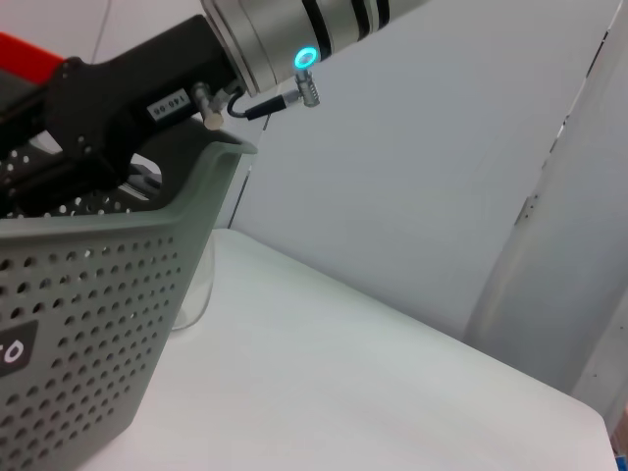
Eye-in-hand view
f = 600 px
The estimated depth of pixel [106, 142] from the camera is 29.1 cm.
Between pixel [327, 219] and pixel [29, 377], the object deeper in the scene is pixel [327, 219].
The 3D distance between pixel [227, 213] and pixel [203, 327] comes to 39.1 cm.
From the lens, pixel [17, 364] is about 23.2 cm away.
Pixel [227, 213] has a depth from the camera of 92.5 cm.
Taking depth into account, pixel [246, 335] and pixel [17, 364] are 34.9 cm apart.
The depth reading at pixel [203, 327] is 55.4 cm.
